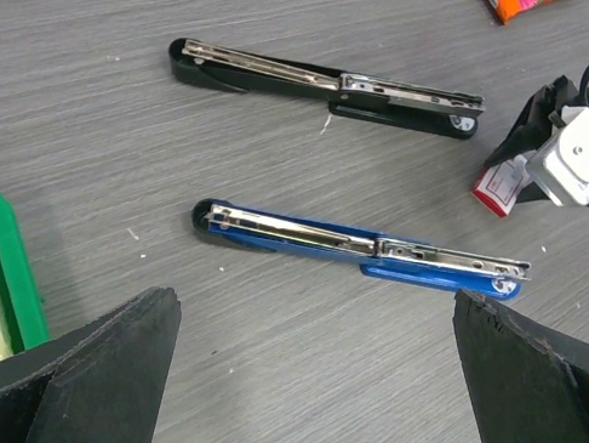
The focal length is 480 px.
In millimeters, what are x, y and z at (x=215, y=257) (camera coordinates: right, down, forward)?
(-58, 27, 354)

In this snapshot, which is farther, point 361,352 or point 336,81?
point 336,81

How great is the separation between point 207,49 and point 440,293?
0.895 ft

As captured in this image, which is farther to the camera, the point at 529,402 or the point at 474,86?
the point at 474,86

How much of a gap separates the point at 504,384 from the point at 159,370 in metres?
0.090

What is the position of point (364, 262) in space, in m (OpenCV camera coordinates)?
(0.055, 0.032, 0.369)

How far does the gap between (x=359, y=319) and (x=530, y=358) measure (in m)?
0.281

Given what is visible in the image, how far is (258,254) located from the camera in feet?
1.194

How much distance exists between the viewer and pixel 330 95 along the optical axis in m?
0.409

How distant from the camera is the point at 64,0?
15.36 inches

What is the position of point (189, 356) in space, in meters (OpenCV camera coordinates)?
(-0.071, 0.092, 0.327)

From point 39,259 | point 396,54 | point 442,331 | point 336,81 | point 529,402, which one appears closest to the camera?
point 529,402

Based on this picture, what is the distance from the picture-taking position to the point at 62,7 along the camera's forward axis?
0.387 m

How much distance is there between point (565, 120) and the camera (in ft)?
0.969

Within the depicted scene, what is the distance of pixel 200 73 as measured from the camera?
14.96 inches

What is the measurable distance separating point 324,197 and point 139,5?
0.723 feet

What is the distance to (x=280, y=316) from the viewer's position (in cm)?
35.3

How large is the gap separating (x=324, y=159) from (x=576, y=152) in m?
0.194

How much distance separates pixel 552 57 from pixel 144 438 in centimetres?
58.3

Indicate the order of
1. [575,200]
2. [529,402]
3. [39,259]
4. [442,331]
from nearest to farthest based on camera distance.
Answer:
1. [529,402]
2. [575,200]
3. [39,259]
4. [442,331]

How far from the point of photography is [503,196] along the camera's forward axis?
431 mm

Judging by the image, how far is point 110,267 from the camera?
0.333 meters

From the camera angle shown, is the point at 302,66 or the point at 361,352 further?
the point at 302,66
